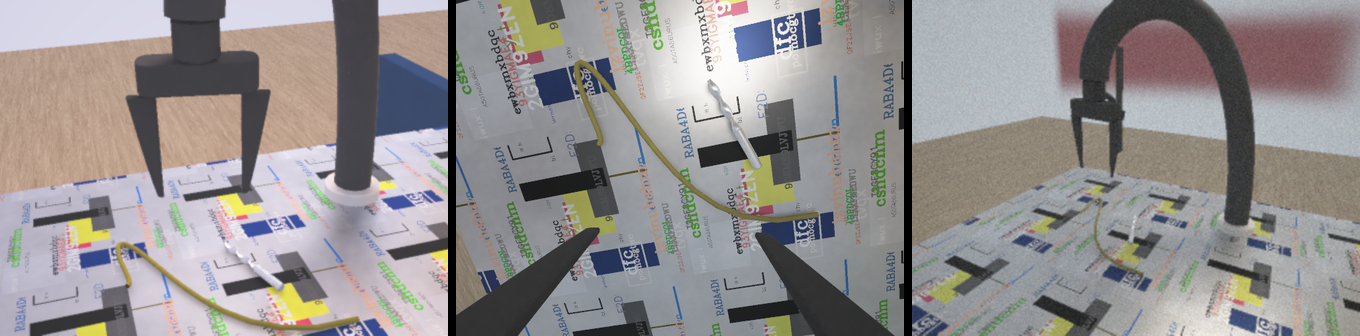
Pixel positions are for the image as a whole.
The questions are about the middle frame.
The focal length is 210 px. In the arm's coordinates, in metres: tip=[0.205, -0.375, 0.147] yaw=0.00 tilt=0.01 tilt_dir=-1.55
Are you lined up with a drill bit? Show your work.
Drill bit: pixel (735, 127)
Where the gripper would land: (682, 171)
Gap right in the picture ≈ 0.063 m
Gap up in the picture ≈ 0.058 m
Picture right, in the arm's axes = (cos(yaw), sin(yaw)) = (cos(0.00), sin(0.00)) = (1.000, 0.000)
Picture up, in the arm's axes = (-sin(yaw), cos(yaw)) = (0.000, 1.000)
Move = gap right × picture right + gap up × picture up = 0.063 × (1.000, 0.000) + 0.058 × (0.000, 1.000) = (0.063, 0.058) m
Goal = tip + move = (0.205, -0.375) + (0.063, 0.058) = (0.268, -0.317) m
Distance to move = √(0.063² + 0.058²) = 0.086 m
Lined up (within 0.02 m)? 0.086 ≥ 0.02, so no
